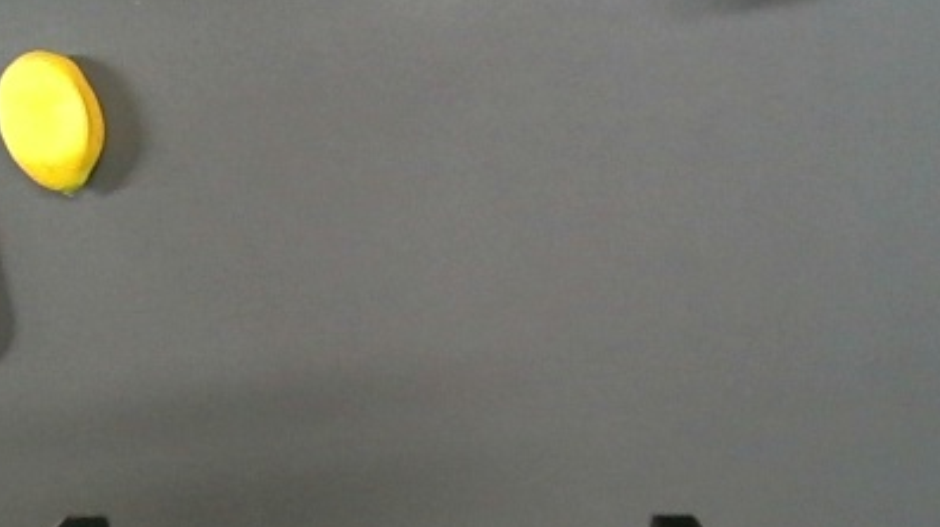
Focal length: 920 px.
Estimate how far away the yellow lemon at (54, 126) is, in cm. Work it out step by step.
Physical size ≈ 8.3 cm
Edges: (19, 57), (83, 184)
Size in the image = √((83 − 19)² + (184 − 57)²) = 142 px
Distance = focal length × physical size ÷ size in the image = 920 × 8.3 ÷ 142 = 53.8 cm
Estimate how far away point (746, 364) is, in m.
0.598
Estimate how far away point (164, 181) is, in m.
0.583
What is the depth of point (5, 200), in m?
0.585
